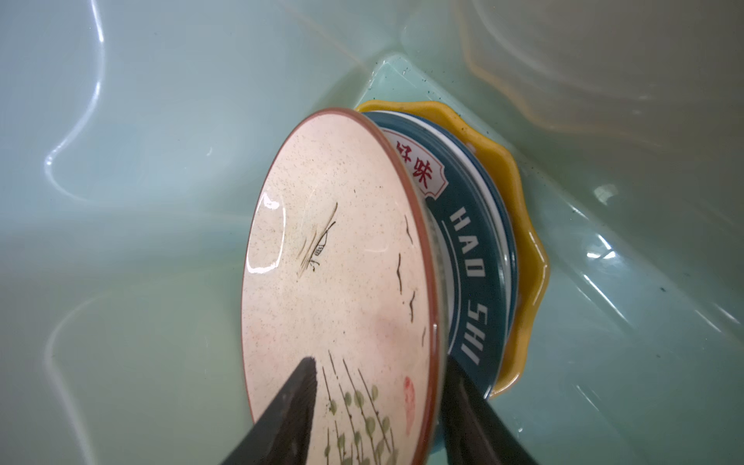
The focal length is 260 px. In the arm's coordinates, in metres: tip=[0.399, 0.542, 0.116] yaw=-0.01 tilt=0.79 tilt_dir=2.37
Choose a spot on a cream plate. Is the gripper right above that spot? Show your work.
Cream plate: pixel (334, 262)
Spot straight below the gripper: (397, 352)
Offset right in the image ≈ -0.045 m
Offset up in the image ≈ 0.033 m
Image right, in the arm's axes = (cos(yaw), sin(yaw)) = (cos(-0.01), sin(-0.01)) = (1.000, -0.010)
Image up, in the arm's axes = (-sin(yaw), cos(yaw)) = (0.010, 1.000)
Move = offset right * image right + offset up * image up = -0.045 * (1.000, -0.010) + 0.033 * (0.010, 1.000) = (-0.045, 0.033) m
Target = tip + move = (0.399, 0.542) + (-0.045, 0.033) = (0.354, 0.575) m
Length of the move = sqrt((-0.045)^2 + 0.033^2) = 0.056 m
Lined up (within 0.02 m)? 0.056 >= 0.02, so no
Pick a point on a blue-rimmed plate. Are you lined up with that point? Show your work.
Blue-rimmed plate: pixel (467, 258)
Spot straight below the gripper: (397, 352)
Offset right in the image ≈ 0.022 m
Offset up in the image ≈ 0.036 m
Image right, in the arm's axes = (cos(yaw), sin(yaw)) = (cos(-0.01), sin(-0.01)) = (1.000, -0.010)
Image up, in the arm's axes = (-sin(yaw), cos(yaw)) = (0.010, 1.000)
Move = offset right * image right + offset up * image up = 0.022 * (1.000, -0.010) + 0.036 * (0.010, 1.000) = (0.022, 0.036) m
Target = tip + move = (0.399, 0.542) + (0.022, 0.036) = (0.421, 0.578) m
Length of the move = sqrt(0.022^2 + 0.036^2) = 0.042 m
Lined up (within 0.02 m)? 0.042 >= 0.02, so no
